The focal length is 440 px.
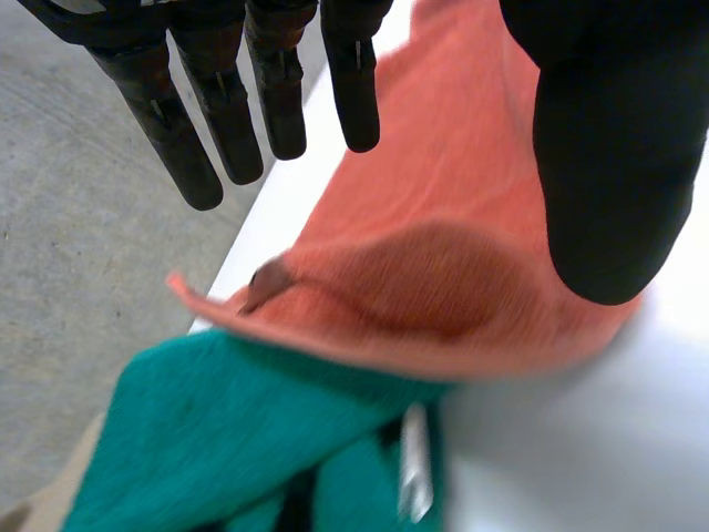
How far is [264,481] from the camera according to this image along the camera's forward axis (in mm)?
212

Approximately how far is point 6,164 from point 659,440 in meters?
0.686

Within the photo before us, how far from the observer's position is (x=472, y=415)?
20.1cm

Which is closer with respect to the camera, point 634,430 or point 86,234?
point 634,430

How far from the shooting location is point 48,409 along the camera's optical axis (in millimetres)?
557

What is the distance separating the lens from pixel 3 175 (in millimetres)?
530

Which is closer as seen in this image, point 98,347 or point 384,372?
point 384,372

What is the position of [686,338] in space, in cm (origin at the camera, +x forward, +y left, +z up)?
(16.5, -12.7, -2.6)

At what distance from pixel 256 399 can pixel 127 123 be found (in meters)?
0.544

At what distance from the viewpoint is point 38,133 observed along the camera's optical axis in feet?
1.810

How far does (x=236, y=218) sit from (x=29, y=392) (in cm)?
36.5

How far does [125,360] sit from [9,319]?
14.6 cm

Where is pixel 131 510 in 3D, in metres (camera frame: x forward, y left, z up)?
(0.227, 0.118, -0.127)

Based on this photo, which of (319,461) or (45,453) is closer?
(319,461)

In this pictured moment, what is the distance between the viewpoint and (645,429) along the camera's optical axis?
0.156 meters

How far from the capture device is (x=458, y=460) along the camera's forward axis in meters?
0.194

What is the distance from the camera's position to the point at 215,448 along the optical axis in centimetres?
23.0
